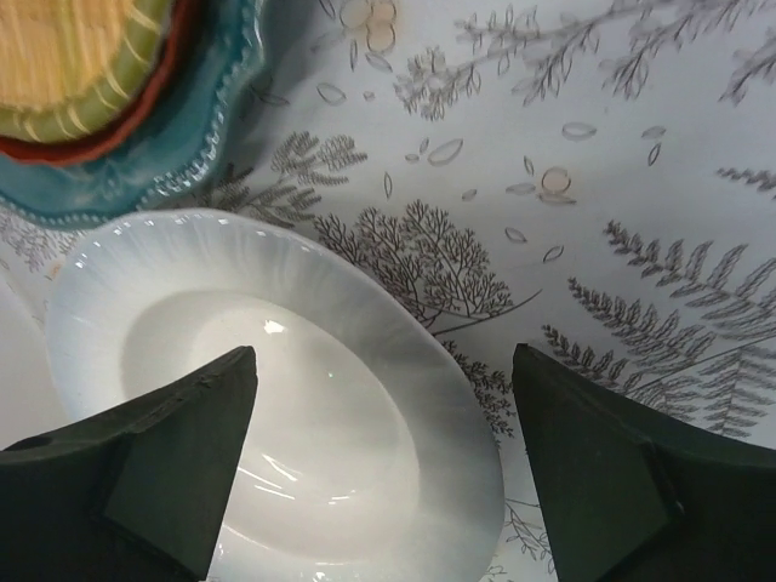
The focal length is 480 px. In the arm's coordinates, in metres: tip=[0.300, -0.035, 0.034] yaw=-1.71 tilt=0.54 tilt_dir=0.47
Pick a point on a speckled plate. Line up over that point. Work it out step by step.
Speckled plate: pixel (171, 157)
Where the gripper would land: (383, 357)
Offset right in the image ≈ -0.065 m
Offset up in the image ≈ 0.059 m
Image right, in the arm's axes = (cos(yaw), sin(yaw)) = (cos(-1.71), sin(-1.71)) = (-0.139, -0.990)
Image up, in the arm's axes = (-sin(yaw), cos(yaw)) = (0.990, -0.139)
Move = offset right × image right + offset up × image up = -0.065 × (-0.139, -0.990) + 0.059 × (0.990, -0.139) = (0.067, 0.056) m
New position = tip + move = (0.300, -0.035) + (0.067, 0.056) = (0.367, 0.021) m
Length of the move = √(0.067² + 0.056²) = 0.087 m
Lined up before the move (within 0.02 m)? 0.087 ≥ 0.02, so no
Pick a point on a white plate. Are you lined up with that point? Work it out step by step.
White plate: pixel (367, 481)
Where the gripper would land: (383, 357)
Offset right in the image ≈ -0.012 m
Offset up in the image ≈ -0.069 m
Image right, in the arm's axes = (cos(yaw), sin(yaw)) = (cos(-1.71), sin(-1.71)) = (-0.139, -0.990)
Image up, in the arm's axes = (-sin(yaw), cos(yaw)) = (0.990, -0.139)
Move = offset right × image right + offset up × image up = -0.012 × (-0.139, -0.990) + (-0.069) × (0.990, -0.139) = (-0.067, 0.021) m
New position = tip + move = (0.300, -0.035) + (-0.067, 0.021) = (0.233, -0.014) m
Length of the move = √((-0.067)² + 0.021²) = 0.070 m
Lined up (within 0.02 m)? 0.070 ≥ 0.02, so no
